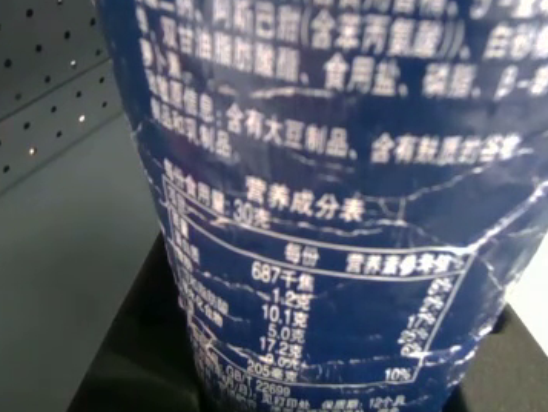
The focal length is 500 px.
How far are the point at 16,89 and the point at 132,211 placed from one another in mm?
108

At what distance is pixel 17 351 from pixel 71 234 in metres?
0.085

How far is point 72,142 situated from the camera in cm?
36.8

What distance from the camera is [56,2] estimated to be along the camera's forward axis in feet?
1.011

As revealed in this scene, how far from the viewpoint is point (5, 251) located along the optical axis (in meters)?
0.305

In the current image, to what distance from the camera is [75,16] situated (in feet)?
1.066

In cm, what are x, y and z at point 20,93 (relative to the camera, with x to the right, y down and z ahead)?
(-16.1, -7.1, 31.2)

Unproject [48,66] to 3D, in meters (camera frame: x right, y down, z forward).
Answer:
(-0.148, -0.091, 0.323)

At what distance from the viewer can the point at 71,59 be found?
1.104 feet

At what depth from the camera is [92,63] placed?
0.355 meters

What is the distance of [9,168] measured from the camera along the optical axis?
32.6 centimetres

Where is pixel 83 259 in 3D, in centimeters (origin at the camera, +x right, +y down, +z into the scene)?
(-12.1, 3.4, 31.4)

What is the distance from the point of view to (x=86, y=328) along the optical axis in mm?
282

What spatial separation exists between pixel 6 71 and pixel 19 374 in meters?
0.176

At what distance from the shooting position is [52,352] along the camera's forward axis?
268mm
